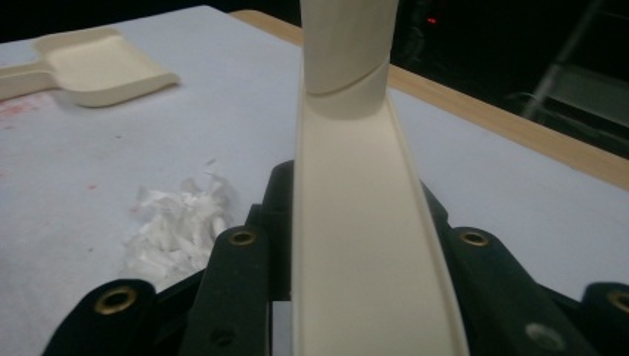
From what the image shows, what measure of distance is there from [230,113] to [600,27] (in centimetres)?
144.8

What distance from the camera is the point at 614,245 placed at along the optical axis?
0.23 metres

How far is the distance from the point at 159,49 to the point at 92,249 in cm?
31.6

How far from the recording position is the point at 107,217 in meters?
0.22

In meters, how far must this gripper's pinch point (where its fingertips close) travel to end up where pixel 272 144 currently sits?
0.19

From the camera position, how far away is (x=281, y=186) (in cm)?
9.2

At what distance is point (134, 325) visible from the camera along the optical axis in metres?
0.05

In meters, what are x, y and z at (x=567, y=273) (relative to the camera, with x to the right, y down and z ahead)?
(0.165, 0.063, 0.209)

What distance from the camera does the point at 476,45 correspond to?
1528 millimetres

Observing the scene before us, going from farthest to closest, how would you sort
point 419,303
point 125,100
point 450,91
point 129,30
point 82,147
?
point 129,30 → point 450,91 → point 125,100 → point 82,147 → point 419,303

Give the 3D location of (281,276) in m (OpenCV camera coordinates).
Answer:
(-0.007, 0.023, 0.073)

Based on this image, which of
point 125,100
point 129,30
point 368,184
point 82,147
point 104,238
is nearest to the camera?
point 368,184

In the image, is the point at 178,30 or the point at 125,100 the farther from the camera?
the point at 178,30

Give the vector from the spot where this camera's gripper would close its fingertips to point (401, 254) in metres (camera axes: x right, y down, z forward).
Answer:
(0.010, 0.010, -0.042)

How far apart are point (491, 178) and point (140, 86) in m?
0.34

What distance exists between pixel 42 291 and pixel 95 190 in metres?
0.08

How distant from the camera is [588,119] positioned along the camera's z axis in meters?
1.30

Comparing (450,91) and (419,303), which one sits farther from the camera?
(450,91)

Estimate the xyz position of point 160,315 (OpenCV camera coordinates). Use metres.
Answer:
(-0.030, 0.027, 0.064)

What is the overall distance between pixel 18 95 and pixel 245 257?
0.39 meters

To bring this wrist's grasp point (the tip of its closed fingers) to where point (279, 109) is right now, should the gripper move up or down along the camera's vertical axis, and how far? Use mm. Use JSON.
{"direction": "up", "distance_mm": 77}

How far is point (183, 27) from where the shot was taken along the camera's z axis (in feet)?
1.59

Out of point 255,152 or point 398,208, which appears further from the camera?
point 255,152

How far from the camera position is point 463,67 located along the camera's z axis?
162.5cm

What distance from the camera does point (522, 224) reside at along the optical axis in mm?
238

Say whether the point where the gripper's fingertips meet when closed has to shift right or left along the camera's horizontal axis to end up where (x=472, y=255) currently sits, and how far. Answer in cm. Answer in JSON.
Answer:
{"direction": "right", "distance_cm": 2.4}

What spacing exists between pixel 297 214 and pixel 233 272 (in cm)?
2.2
